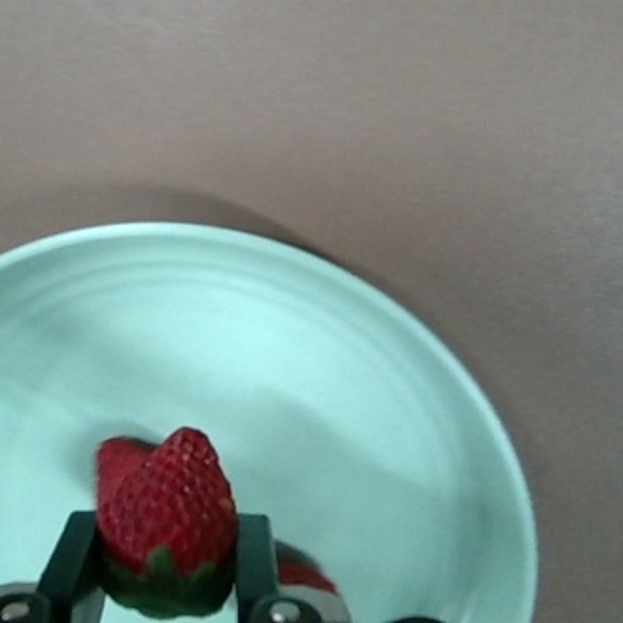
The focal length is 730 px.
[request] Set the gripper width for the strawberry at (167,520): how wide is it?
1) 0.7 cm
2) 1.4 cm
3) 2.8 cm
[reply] 3
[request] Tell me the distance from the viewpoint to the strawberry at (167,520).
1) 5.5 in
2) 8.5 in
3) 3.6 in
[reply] 1
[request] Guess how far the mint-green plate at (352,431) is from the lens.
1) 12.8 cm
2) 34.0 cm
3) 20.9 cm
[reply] 3
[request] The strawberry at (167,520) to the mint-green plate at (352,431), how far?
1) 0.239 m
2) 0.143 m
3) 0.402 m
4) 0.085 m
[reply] 4
